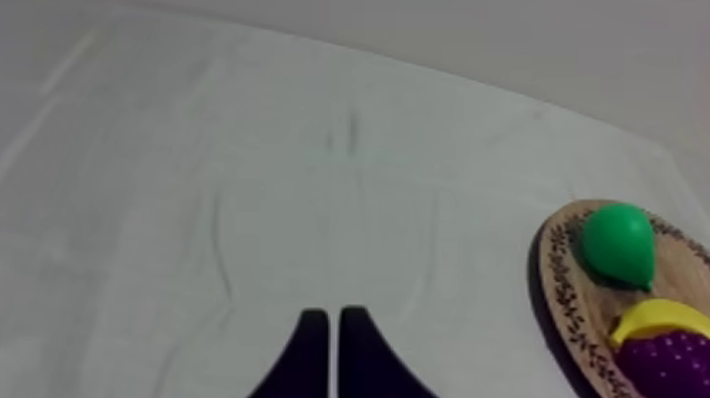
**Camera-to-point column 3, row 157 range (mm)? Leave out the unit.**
374

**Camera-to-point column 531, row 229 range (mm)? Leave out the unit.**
482

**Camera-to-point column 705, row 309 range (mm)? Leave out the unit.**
466

